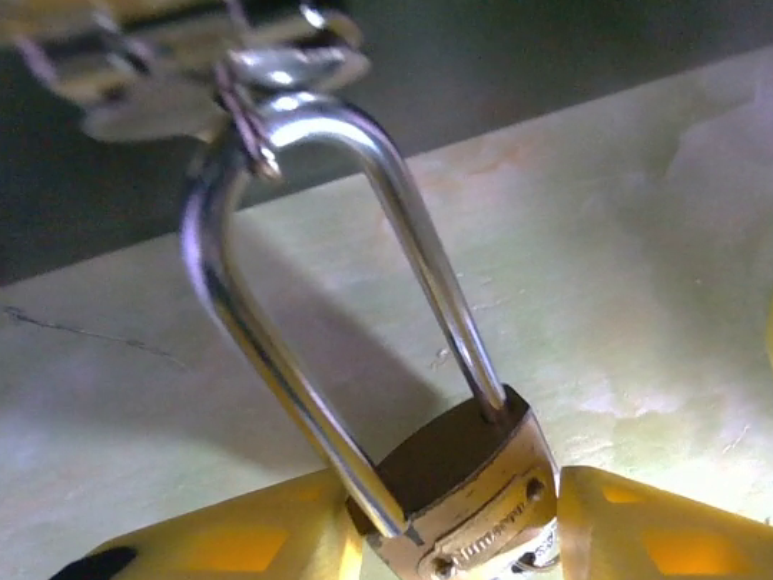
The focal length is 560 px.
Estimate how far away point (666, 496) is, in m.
0.08
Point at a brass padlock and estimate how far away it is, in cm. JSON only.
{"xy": [458, 501], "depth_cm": 8.0}
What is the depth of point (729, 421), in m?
0.12
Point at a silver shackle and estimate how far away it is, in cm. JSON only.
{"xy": [289, 119], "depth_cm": 5.6}
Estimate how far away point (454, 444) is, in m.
0.09
